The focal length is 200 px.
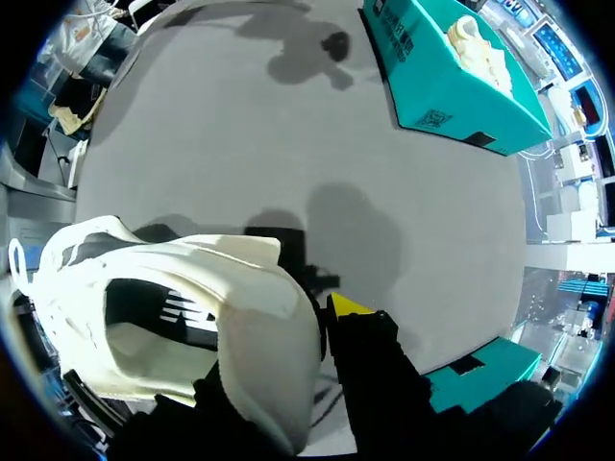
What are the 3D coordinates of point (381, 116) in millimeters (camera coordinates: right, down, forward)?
(96, -146, 246)

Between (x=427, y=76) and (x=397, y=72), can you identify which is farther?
(x=397, y=72)

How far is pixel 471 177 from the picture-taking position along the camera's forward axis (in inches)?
9.99

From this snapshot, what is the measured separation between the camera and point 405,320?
23.5cm

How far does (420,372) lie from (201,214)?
408mm

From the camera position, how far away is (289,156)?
0.23m

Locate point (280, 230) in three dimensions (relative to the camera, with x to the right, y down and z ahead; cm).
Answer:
(-3.6, 1.1, 23.0)

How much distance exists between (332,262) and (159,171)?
26.4 cm

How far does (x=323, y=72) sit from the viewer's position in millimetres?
245

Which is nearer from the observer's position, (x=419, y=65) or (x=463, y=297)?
(x=419, y=65)

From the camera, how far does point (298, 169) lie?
235 millimetres

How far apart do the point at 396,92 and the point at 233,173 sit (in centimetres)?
25.1

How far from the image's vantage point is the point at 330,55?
0.816ft

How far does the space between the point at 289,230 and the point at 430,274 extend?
20.0 centimetres

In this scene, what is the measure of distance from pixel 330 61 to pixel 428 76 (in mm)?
162

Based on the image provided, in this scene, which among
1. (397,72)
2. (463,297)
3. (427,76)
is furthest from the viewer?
(463,297)

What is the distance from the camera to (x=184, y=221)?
221mm

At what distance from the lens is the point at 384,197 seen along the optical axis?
240 millimetres

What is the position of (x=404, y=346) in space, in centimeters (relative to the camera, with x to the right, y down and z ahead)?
(13.4, 18.1, 23.4)

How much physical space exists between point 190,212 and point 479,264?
43.6 centimetres

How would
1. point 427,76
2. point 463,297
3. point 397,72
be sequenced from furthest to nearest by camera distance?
point 463,297 → point 397,72 → point 427,76

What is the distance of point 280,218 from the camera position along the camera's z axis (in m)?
0.23
